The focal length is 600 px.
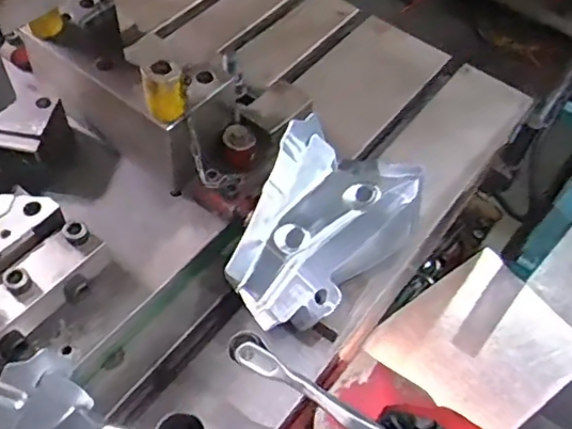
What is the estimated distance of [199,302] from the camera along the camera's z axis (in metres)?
0.66

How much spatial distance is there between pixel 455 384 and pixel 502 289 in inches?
7.12

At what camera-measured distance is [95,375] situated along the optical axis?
0.60 m

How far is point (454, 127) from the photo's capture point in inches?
33.91

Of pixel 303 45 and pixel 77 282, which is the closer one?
pixel 77 282

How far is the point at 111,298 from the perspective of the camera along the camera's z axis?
2.009 ft

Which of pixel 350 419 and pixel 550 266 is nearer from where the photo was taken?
pixel 350 419

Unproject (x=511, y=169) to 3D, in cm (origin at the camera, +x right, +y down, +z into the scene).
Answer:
(34.9, -7.0, 94.7)

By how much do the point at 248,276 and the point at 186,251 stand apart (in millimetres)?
77

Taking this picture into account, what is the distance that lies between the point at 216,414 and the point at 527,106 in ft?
2.15

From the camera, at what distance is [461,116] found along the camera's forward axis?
2.867 ft

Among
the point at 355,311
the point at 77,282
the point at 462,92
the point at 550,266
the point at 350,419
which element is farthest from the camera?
the point at 550,266

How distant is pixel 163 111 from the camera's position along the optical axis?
0.60m

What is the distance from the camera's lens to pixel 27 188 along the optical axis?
0.67 m

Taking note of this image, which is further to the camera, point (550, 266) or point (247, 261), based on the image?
point (550, 266)

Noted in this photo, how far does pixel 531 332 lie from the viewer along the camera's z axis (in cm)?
87.7

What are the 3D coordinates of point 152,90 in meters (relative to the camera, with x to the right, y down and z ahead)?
(-0.130, -0.120, 0.580)

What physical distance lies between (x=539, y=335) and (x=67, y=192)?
67.5cm

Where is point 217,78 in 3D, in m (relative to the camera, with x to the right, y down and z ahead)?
(-0.075, -0.148, 0.656)

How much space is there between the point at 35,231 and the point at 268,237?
0.778 feet

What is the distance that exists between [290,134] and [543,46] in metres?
2.34

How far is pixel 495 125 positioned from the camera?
2.949 feet

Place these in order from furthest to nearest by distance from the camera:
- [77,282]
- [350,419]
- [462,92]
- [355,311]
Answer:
1. [462,92]
2. [355,311]
3. [77,282]
4. [350,419]
